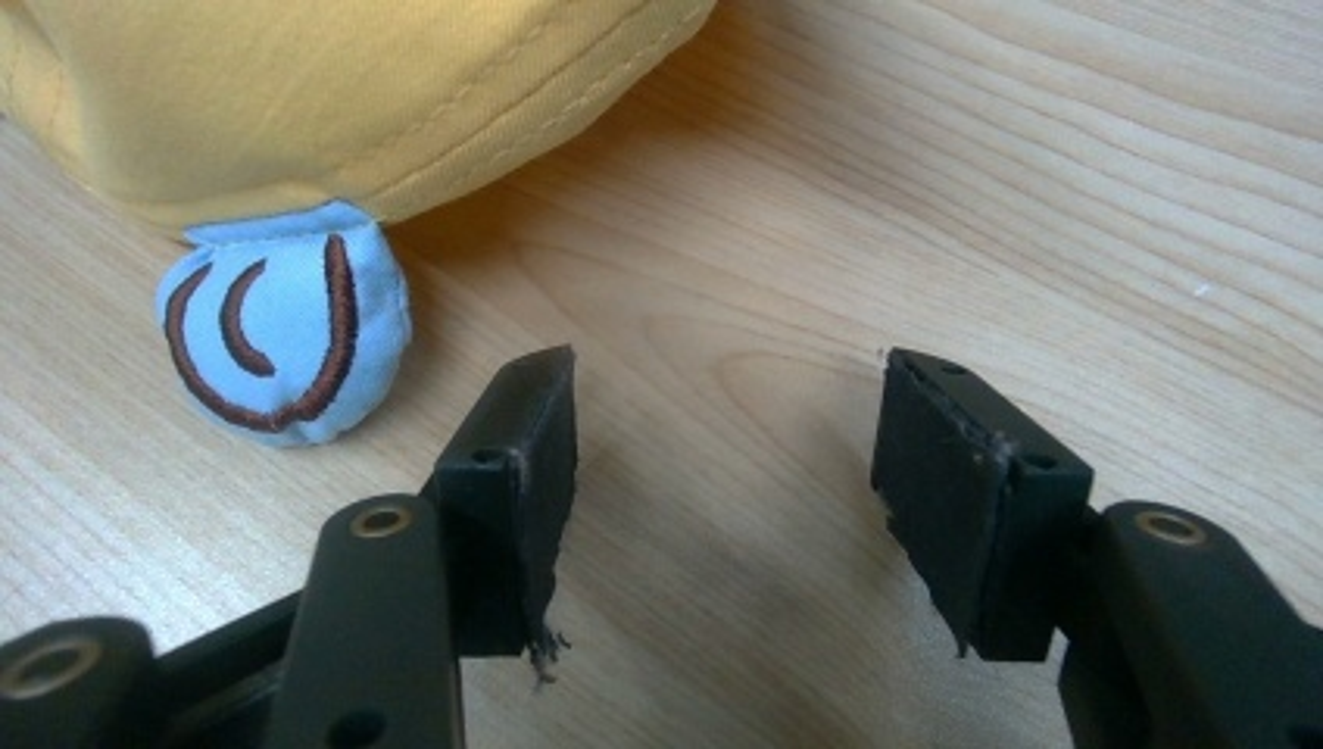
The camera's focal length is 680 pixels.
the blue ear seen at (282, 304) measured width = 0.036 m.
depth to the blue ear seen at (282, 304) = 0.102 m.
